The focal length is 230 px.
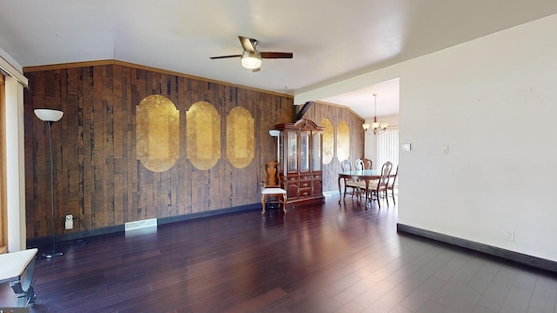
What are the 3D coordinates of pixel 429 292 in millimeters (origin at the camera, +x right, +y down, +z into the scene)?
(1334, 1207, 2047)

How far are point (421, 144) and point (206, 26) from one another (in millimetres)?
3294

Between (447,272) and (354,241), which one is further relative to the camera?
(354,241)

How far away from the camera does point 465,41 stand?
293 cm

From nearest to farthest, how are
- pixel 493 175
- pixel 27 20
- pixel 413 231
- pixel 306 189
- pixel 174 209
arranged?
pixel 27 20 < pixel 493 175 < pixel 413 231 < pixel 174 209 < pixel 306 189

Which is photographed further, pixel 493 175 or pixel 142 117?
pixel 142 117

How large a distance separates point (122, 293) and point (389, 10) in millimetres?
3657

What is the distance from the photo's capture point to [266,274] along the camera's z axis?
235cm

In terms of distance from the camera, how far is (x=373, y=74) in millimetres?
3994

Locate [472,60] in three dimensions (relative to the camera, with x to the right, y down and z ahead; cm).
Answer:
(244, -121, 291)

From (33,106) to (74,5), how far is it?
206cm

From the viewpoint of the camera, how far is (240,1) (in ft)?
6.84

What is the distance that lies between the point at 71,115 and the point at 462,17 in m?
5.10

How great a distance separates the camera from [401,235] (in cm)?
347

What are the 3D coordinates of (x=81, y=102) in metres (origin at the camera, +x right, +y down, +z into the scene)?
(-2.96, -0.81, 3.39)

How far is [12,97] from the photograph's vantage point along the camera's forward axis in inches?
93.7

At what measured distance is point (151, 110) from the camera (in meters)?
3.92

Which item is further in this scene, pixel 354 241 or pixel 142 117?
pixel 142 117

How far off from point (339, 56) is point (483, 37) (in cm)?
169

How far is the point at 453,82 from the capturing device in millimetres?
3077

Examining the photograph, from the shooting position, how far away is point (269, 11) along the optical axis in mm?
2253

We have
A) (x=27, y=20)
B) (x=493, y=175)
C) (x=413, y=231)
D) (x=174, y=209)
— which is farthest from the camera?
(x=174, y=209)

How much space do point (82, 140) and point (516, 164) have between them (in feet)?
18.8
